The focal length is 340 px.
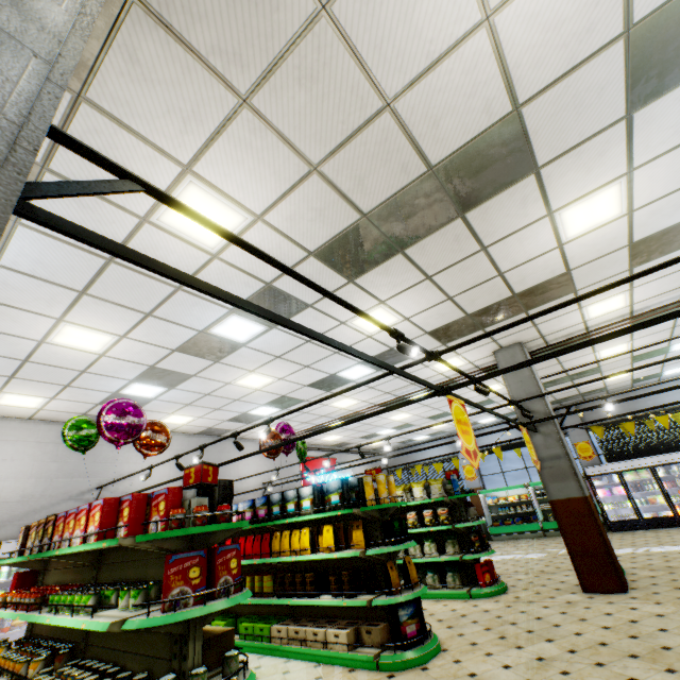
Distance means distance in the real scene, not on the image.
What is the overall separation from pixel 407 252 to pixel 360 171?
1534 mm

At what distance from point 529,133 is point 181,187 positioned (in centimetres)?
359

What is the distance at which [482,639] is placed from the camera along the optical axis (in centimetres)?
495

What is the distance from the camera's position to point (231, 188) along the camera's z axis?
3561 mm

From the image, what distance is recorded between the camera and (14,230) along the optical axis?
3.65 meters

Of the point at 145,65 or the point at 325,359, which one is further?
the point at 325,359

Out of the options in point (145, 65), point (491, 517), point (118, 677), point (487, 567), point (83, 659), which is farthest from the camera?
point (491, 517)

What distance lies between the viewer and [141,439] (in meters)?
5.35

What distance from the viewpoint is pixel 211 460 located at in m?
11.8

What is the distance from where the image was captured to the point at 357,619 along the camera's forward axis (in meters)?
5.37

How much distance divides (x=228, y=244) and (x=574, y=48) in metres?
3.83

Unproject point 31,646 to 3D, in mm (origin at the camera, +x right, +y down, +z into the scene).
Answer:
(-3890, 3863, 4285)

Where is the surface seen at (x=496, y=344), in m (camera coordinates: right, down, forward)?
(3.80, 0.12, 8.23)

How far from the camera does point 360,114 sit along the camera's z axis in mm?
3070

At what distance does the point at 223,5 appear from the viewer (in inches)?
91.4

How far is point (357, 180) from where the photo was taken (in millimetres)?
3672

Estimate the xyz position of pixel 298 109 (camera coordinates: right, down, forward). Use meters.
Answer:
(-0.37, -2.01, 2.97)

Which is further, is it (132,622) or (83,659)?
(83,659)

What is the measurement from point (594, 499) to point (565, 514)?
32.0 ft

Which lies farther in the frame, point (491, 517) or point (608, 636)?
point (491, 517)

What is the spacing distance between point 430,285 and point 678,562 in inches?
330

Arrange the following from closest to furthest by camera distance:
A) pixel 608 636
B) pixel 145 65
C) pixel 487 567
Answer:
1. pixel 145 65
2. pixel 608 636
3. pixel 487 567

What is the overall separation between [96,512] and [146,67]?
4.11m
